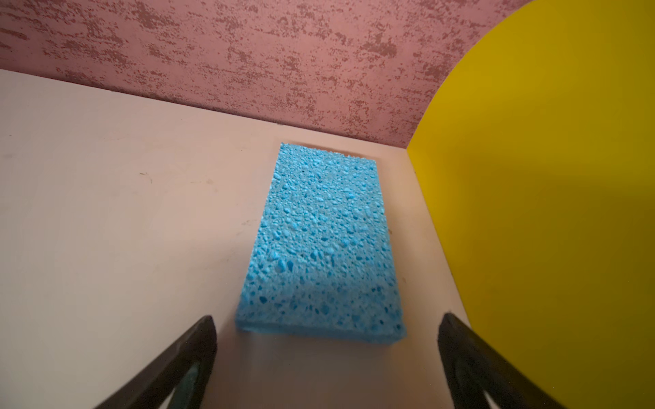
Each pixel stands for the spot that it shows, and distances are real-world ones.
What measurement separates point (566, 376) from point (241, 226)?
157 mm

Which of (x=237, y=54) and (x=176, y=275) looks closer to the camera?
(x=176, y=275)

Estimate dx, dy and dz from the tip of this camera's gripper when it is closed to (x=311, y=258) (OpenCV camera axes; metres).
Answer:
(-0.005, -0.022, 0.023)

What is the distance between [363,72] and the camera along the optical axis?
30.0cm

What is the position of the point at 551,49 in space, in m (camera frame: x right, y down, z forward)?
(0.106, -0.065, 0.107)

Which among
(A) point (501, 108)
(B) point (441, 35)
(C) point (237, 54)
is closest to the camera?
(A) point (501, 108)

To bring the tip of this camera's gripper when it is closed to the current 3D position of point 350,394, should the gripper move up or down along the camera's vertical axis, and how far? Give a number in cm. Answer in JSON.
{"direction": "down", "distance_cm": 2.8}

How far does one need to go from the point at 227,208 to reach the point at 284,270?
6.3 centimetres

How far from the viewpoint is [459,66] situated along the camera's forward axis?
17.1cm

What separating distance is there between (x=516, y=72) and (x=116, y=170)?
0.798ft

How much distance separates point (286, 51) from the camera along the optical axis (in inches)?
11.31

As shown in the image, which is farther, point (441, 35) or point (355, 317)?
point (441, 35)

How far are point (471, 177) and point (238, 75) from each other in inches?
11.91

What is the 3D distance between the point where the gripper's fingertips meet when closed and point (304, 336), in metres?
0.02

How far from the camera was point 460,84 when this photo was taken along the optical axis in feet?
0.55

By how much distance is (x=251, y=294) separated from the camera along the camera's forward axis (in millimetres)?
100

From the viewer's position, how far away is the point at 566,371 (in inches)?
3.33

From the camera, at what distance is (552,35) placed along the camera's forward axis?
0.352 feet

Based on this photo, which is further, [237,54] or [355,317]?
[237,54]

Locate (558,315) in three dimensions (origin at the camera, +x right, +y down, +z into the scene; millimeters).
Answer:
(92, 43, 89)

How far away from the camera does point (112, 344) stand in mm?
93

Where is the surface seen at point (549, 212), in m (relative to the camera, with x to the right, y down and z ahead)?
(0.097, 0.006, 0.098)

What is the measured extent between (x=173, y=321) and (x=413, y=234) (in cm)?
14.7

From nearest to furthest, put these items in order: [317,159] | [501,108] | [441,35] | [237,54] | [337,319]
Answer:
1. [337,319]
2. [501,108]
3. [317,159]
4. [441,35]
5. [237,54]

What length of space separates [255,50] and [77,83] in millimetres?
277

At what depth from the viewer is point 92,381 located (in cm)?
8.5

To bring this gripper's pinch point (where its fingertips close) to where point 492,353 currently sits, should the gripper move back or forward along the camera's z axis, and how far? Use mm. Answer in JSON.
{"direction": "back", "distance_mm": 24}
